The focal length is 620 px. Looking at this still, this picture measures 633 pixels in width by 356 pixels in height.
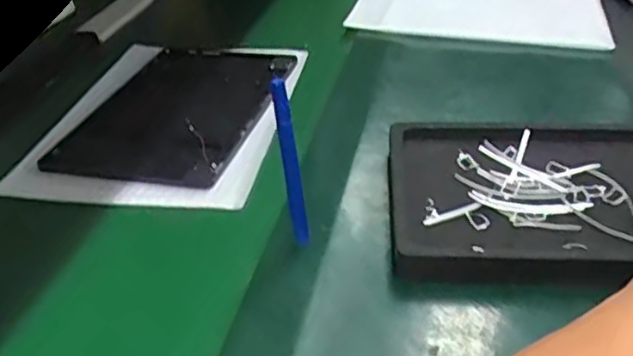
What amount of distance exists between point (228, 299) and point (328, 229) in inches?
3.77

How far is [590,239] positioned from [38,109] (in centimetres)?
51.3

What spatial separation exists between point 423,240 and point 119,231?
0.222 m

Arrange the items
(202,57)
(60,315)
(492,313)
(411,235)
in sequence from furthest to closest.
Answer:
(202,57)
(60,315)
(411,235)
(492,313)

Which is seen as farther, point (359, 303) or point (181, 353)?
point (181, 353)

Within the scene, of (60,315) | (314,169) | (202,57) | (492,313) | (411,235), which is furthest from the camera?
(202,57)

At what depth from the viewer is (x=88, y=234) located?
0.457 meters

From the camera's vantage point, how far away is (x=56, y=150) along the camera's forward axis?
521mm

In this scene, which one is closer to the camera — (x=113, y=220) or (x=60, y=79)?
(x=113, y=220)

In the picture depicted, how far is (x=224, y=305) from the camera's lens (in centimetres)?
44.9

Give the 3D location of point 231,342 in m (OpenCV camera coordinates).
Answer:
(-0.047, 0.092, 0.347)

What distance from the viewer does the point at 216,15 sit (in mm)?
1330

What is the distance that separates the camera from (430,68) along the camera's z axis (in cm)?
59.3

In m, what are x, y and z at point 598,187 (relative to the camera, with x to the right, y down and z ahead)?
(0.188, 0.007, 0.416)

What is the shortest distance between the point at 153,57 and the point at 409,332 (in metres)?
0.448

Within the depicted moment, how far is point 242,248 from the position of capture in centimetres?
44.3

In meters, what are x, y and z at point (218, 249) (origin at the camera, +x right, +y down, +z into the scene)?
(-0.070, 0.051, 0.446)

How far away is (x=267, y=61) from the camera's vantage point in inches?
24.95

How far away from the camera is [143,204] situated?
45.4 cm

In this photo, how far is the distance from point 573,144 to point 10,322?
428 millimetres

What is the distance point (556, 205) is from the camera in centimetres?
40.3

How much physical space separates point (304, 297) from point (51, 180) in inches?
9.46

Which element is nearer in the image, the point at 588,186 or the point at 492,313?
the point at 492,313
